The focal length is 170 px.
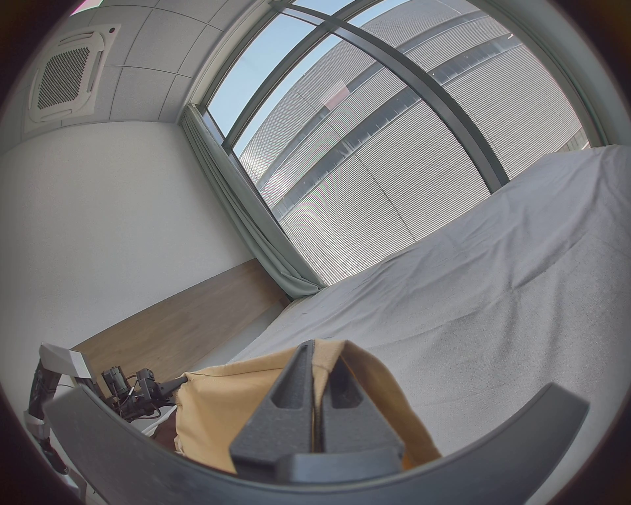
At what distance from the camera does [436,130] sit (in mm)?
721

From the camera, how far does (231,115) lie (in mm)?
1389

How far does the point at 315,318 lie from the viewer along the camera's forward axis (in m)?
0.705

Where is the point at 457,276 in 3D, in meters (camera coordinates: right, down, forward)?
(0.348, 0.059, 0.336)

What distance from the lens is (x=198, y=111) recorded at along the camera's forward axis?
1331mm

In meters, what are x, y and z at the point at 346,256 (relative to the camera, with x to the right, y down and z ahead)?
(0.222, 0.030, 1.157)

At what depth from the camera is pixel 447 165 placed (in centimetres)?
75.4

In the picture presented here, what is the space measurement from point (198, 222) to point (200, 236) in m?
0.132

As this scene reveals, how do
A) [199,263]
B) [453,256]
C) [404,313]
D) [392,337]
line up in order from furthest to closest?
1. [199,263]
2. [453,256]
3. [404,313]
4. [392,337]

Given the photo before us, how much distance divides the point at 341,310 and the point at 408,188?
31.28 inches

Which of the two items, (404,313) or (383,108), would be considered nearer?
(404,313)

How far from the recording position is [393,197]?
3.080ft

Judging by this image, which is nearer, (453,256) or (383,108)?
(453,256)

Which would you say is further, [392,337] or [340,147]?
[340,147]

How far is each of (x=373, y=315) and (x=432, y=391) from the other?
0.300m

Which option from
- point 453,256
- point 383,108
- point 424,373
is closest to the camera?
point 424,373

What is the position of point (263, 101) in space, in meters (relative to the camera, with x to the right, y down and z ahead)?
(-0.441, -1.303, 1.137)

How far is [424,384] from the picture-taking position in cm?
17.3

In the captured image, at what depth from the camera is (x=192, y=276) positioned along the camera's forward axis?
95.8 cm

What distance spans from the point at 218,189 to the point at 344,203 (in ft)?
3.550

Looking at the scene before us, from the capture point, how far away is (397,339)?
0.991 feet

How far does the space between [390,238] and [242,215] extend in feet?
3.564

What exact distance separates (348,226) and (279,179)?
2.163 feet
